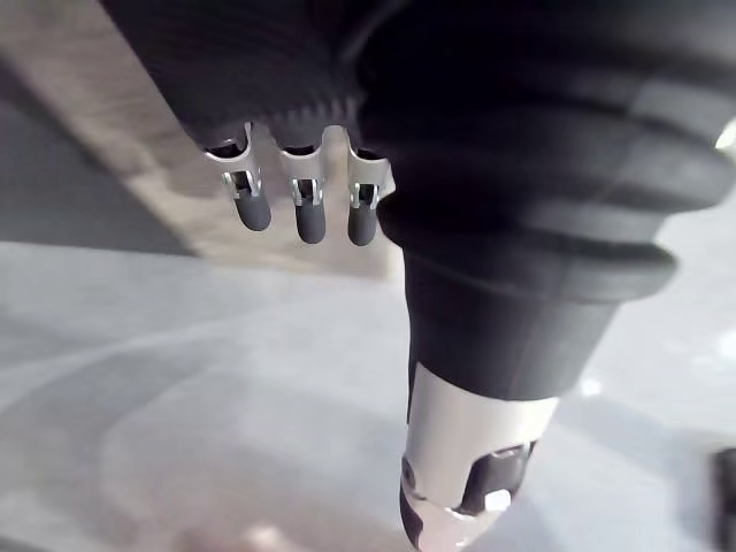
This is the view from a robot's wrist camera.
The straight-line distance between the surface at (231,59) and the surface at (217,23) is 0.6 cm.
The segment joining the surface at (268,112) and the surface at (269,127) has a length of 0.9 cm.
The surface at (268,112) lies at roughly 7.6 cm from the camera.
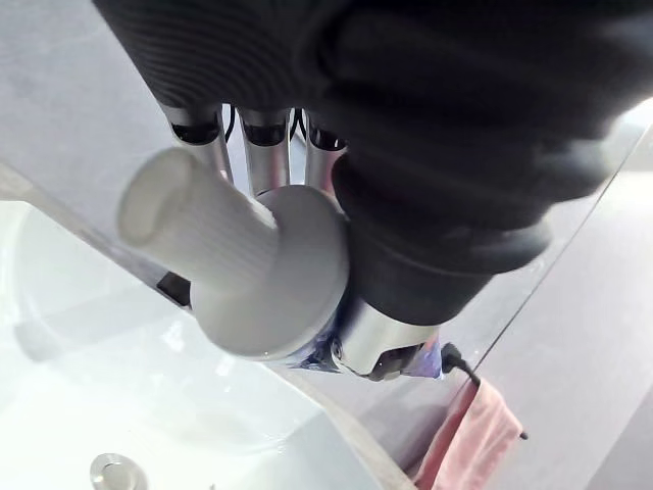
The straight-line distance between the surface at (526,399) and the surface at (251,173) is 100.3 cm.
The segment joining the surface at (251,272) and the surface at (280,337) has a length of 1.8 cm.
The surface at (526,399) lies at roughly 84.3 cm from the camera.
